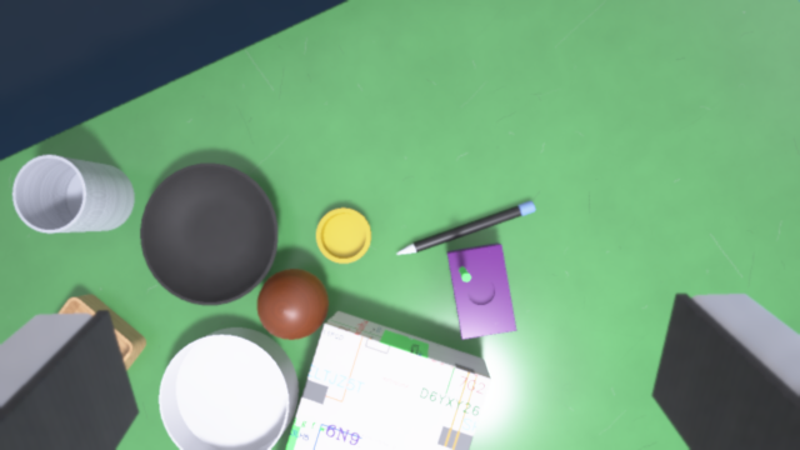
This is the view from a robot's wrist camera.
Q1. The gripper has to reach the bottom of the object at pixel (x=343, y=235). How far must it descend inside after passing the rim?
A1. 0.01m.

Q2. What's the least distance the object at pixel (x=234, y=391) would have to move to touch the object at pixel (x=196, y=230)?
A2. 0.03m.

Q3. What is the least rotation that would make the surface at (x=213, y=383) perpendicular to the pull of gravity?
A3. 0 deg.

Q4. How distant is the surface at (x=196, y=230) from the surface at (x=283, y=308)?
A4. 0.13m.

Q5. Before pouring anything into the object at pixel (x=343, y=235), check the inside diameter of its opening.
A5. 0.04m.

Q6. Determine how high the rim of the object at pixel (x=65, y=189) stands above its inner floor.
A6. 0.06m.

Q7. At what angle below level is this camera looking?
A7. 86 deg.

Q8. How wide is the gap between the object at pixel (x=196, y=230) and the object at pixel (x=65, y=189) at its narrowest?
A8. 0.03m.

